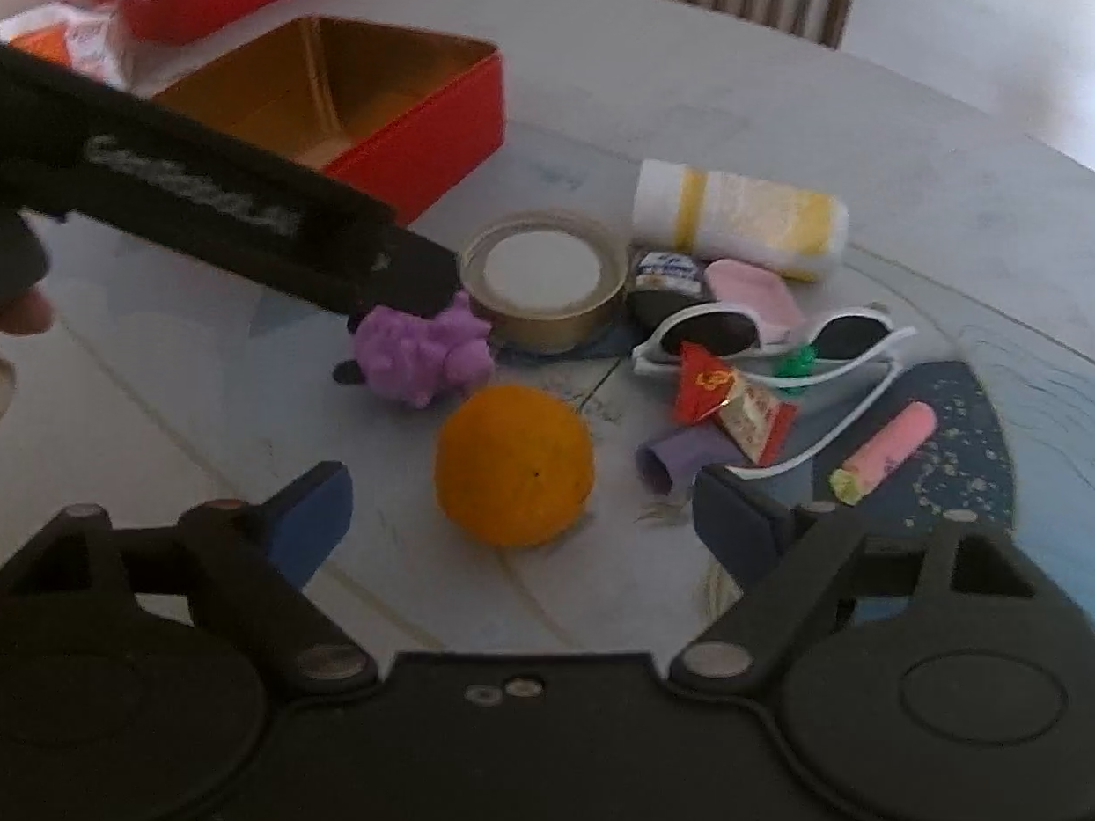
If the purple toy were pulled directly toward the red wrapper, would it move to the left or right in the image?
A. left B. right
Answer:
B
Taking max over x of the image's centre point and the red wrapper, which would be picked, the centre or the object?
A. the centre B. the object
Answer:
B
